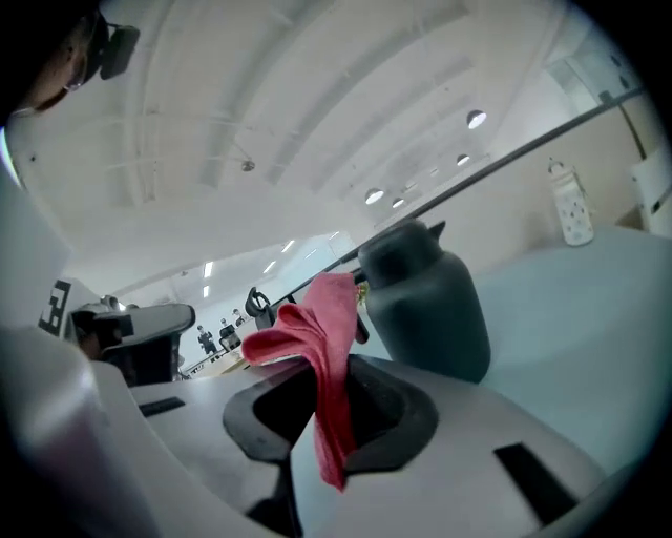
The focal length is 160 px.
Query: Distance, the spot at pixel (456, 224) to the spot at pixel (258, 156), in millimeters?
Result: 3450
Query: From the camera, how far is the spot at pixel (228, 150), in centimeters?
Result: 183.0
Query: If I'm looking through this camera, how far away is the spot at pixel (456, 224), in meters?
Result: 0.375
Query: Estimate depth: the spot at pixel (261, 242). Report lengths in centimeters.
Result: 285.7
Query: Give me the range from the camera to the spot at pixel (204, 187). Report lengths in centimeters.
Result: 211.6
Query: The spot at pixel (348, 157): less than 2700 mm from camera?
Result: no
